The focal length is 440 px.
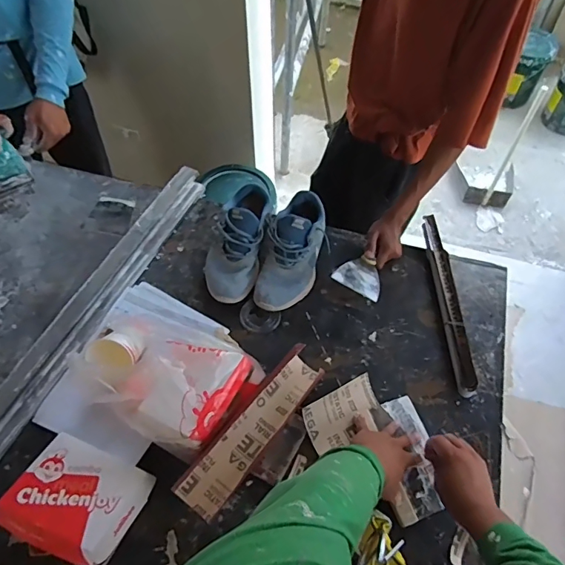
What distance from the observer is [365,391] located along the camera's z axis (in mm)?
783

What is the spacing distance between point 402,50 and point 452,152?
224 mm

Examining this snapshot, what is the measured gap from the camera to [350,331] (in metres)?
0.864

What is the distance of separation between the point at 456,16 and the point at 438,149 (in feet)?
0.721

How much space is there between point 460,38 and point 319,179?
612mm

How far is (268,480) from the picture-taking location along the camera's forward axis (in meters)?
0.709

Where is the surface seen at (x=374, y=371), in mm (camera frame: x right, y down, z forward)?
(177, 172, 824)

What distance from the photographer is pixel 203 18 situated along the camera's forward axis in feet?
4.770

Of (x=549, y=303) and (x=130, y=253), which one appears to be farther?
(x=549, y=303)

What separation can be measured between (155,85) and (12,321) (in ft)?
3.555

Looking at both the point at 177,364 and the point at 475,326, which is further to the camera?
the point at 475,326

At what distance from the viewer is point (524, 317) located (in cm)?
177.0

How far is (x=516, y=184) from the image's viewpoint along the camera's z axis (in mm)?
2335

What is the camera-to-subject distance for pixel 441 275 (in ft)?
2.993

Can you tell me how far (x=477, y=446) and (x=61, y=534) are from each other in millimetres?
665

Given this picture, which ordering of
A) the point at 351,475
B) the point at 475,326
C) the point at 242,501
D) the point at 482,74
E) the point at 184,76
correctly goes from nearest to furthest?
1. the point at 351,475
2. the point at 242,501
3. the point at 482,74
4. the point at 475,326
5. the point at 184,76

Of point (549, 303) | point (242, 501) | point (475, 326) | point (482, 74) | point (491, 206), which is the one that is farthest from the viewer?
point (491, 206)

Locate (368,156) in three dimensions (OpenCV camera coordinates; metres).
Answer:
(0.218, -0.311, 1.131)

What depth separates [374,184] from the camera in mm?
1145

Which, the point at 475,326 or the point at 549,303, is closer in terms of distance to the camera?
the point at 475,326

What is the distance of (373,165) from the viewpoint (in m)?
1.126

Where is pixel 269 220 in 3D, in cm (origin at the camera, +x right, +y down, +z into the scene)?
(-2.3, -12.0, 90.5)

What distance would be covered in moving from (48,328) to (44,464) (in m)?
0.280
